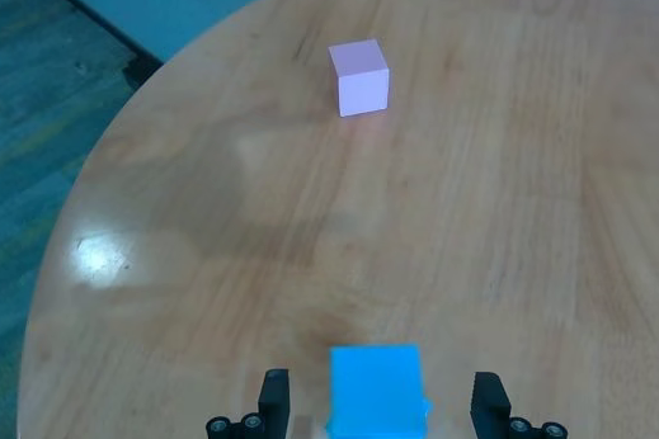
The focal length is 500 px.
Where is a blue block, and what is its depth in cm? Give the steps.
Position in the image: (379, 418)
Endpoints: (332, 400), (423, 397)
Apparent size = sqrt((423 - 332)**2 + (400 - 397)**2) = 91 px
True size ~ 3.5 cm
Depth = focal length * true size / apparent size = 500 * 3.5 / 91 = 19.2 cm
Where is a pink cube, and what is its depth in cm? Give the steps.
Position in the image: (362, 71)
Endpoints: (356, 41), (367, 111)
Apparent size = sqrt((367 - 356)**2 + (111 - 41)**2) = 71 px
True size ~ 4.2 cm
Depth = focal length * true size / apparent size = 500 * 4.2 / 71 = 29.6 cm
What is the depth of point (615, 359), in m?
0.229
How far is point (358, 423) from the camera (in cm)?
18.5
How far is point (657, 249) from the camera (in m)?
0.259
